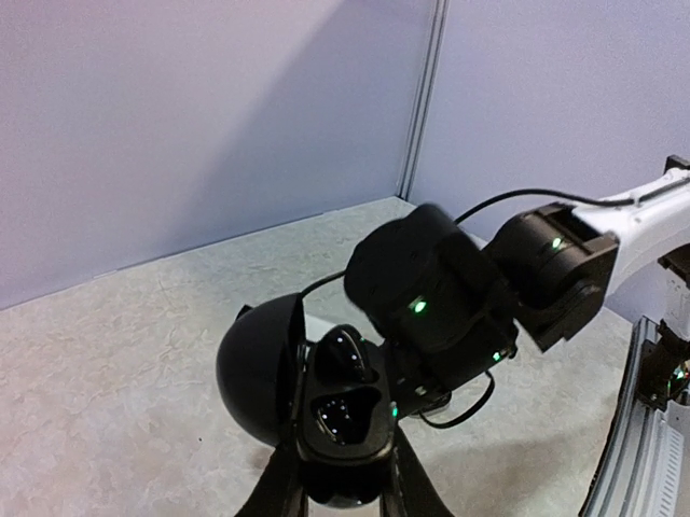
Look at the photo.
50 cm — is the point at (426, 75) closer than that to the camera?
No
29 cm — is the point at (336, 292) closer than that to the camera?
No
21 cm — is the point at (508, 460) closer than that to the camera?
No
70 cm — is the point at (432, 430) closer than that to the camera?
Yes
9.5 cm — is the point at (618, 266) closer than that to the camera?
No
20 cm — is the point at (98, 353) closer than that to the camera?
No
